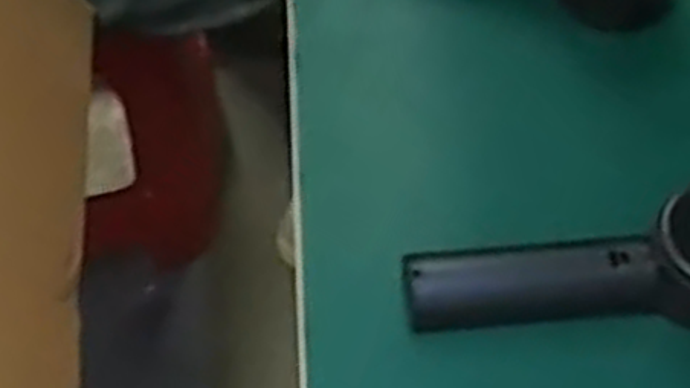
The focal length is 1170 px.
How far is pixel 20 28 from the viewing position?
0.852 meters

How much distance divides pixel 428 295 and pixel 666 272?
4.05 inches

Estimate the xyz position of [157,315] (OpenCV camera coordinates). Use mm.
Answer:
(-205, 133, 1277)

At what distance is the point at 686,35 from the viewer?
59.7cm

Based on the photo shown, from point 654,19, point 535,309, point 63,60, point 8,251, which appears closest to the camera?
point 535,309

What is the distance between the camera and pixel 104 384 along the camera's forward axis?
1258mm

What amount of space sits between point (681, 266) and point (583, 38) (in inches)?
6.46

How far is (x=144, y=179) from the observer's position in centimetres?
121.7

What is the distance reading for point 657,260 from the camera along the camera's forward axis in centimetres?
51.0

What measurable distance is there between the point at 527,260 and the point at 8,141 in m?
0.421

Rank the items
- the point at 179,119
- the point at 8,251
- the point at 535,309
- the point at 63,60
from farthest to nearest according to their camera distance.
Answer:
the point at 179,119 → the point at 63,60 → the point at 8,251 → the point at 535,309

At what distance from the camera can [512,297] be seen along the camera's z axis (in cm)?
50.5

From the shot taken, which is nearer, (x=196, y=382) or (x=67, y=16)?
(x=67, y=16)

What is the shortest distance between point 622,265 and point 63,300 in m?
0.408

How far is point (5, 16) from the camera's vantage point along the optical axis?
844mm

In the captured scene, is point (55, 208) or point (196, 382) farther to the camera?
point (196, 382)

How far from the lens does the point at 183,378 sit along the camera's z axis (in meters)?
1.236

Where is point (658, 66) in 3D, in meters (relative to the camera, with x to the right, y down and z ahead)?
(0.160, -0.065, 0.603)

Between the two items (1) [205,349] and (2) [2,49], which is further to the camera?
(1) [205,349]

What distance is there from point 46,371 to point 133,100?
508mm

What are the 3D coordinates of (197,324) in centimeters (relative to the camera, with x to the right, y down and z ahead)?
(-15.8, 14.0, 125.0)

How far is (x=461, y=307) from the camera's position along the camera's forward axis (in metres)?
0.502

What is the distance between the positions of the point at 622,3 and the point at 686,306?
0.174m
